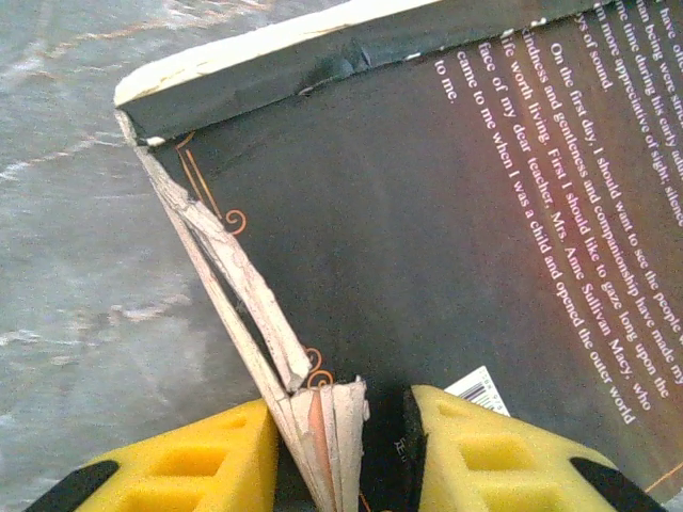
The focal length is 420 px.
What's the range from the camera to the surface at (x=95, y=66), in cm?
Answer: Approximately 9.6 cm.
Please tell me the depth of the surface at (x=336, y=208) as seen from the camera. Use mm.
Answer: Somewhere near 99 mm.
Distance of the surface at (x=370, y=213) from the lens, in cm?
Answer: The camera is 10.0 cm from the surface at (x=370, y=213).
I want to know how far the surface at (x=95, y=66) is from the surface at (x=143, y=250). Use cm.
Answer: Roughly 4.4 cm.
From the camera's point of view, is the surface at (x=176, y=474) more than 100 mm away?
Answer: no
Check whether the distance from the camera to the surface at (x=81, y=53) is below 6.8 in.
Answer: yes
